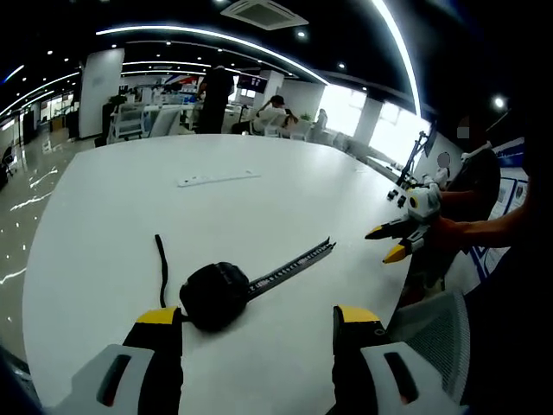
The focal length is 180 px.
Of pixel column 384, row 282 and the case at column 215, row 293, the more distant from the viewpoint is pixel column 384, row 282.
The depth of pixel column 232, row 199 is 47.7 cm.
Seen from the camera, pixel column 161, row 163 lies at a depth of 55.4 cm.
Pixel column 201, row 220 lies at roughly 37.9 cm from the camera.
Of pixel column 263, row 271 and pixel column 381, row 271, the one in front from the camera's view is pixel column 263, row 271.
